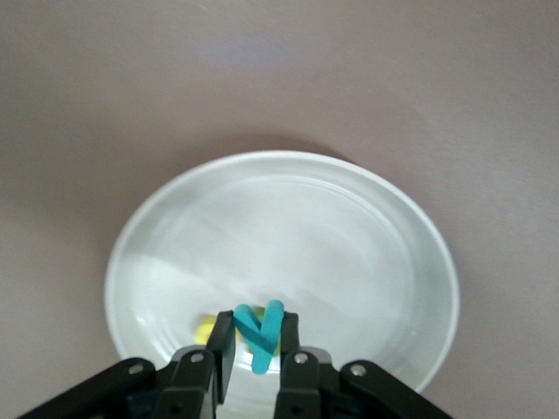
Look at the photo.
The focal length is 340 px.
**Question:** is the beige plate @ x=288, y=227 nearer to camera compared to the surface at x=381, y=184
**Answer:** nope

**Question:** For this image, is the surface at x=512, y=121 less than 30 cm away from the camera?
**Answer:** yep

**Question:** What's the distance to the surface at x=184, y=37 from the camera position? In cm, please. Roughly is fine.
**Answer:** approx. 17 cm

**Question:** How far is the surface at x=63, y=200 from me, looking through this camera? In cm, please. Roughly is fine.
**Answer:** approx. 20 cm

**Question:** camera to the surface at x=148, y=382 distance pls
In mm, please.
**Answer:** approx. 107 mm

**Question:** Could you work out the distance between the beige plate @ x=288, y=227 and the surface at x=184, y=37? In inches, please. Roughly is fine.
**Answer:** approx. 4 in

